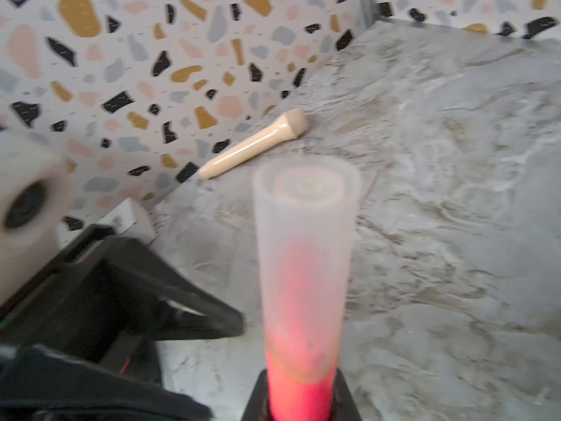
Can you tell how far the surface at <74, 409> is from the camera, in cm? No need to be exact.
The surface at <74, 409> sits 12 cm from the camera.
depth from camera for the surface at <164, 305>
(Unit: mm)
Along the camera's viewing axis, the surface at <164, 305> is 187 mm out.
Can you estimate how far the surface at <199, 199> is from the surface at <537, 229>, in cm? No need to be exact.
The straight-line distance between the surface at <537, 229> and the surface at <199, 199> is 53 cm.
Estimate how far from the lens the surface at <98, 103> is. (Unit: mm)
Relative to the camera, the surface at <98, 103> sits at a depth of 590 mm.
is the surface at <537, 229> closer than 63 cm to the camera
yes
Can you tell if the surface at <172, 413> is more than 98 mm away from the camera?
yes
